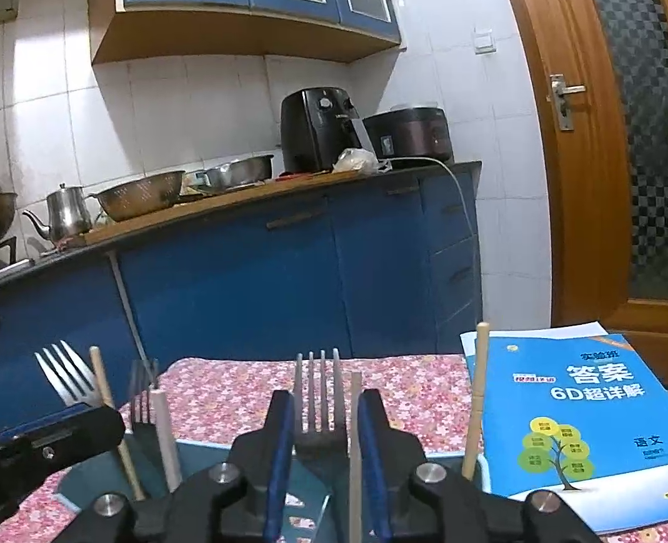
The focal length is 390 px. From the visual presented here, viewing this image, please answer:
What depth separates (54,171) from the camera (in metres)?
0.819

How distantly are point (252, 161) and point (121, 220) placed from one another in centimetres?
40.7

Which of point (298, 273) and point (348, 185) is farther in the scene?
point (348, 185)

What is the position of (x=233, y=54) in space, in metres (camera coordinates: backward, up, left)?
(-1.184, 0.787, 0.350)

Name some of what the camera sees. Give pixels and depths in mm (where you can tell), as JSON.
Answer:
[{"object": "blue book", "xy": [591, 427], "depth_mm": 241}, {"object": "pale chopstick", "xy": [355, 470]}]

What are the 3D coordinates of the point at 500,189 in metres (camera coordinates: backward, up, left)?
(-1.319, 0.314, -0.621)

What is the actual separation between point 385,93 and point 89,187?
121.0 cm

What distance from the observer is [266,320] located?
29.45 inches

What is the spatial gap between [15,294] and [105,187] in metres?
0.619

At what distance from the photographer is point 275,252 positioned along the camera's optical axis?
0.753 m

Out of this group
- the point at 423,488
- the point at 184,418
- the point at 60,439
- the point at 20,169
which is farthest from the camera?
the point at 20,169

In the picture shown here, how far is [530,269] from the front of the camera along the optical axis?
1.321 metres

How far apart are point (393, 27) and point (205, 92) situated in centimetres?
79.9

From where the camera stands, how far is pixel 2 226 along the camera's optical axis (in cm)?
54.9

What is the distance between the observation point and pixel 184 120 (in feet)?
3.578

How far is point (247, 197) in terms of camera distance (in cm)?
67.6

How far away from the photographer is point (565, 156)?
1009 millimetres

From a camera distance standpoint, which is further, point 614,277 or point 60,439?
point 614,277
